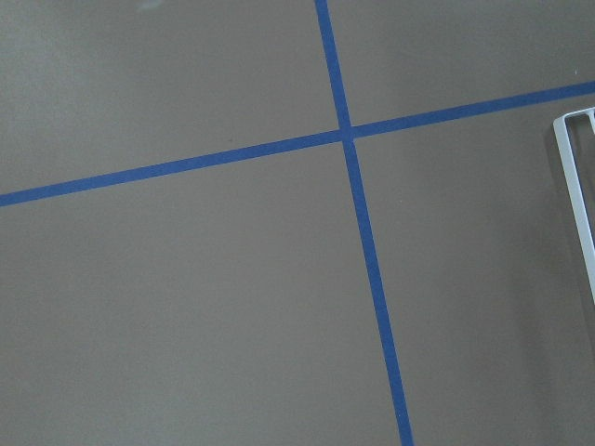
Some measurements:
The camera is separated from the spot at pixel 126,298 by 368 millimeters.
Measured point to point, the spot at pixel 99,245 and the spot at pixel 427,269 are 278 millimeters apart.
The photo places the spot at pixel 140,116 at a depth of 371 millimeters.
The camera is separated from the spot at pixel 427,269 by 361 millimeters.
The spot at pixel 99,245 has a depth from the camera of 370 millimeters.
A straight line from the spot at pixel 423,16 to the spot at pixel 126,298 would be 349 millimeters long.
The camera is separated from the spot at pixel 35,17 by 376 millimeters.
